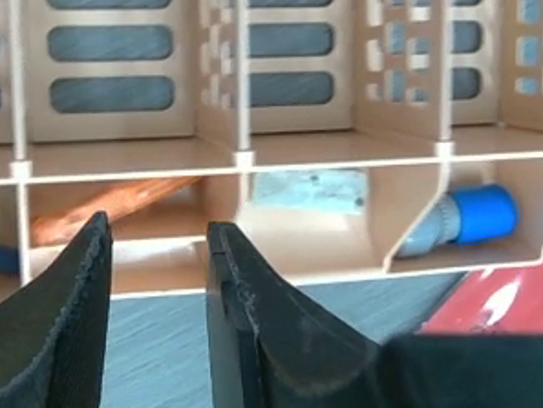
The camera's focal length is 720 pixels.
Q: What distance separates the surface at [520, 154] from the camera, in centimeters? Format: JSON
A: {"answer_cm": 30.1}
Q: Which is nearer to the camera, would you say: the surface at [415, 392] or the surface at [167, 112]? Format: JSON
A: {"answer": "surface at [415, 392]"}
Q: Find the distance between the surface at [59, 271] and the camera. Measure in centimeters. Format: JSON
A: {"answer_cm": 10.8}
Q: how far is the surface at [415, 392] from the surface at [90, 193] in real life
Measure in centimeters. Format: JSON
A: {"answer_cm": 25.7}
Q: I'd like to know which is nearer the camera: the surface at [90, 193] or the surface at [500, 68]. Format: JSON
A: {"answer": "surface at [90, 193]"}
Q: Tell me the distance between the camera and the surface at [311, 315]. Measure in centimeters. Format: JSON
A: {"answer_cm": 9.6}
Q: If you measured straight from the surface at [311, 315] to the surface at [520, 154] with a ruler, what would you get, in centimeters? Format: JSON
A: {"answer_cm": 22.8}
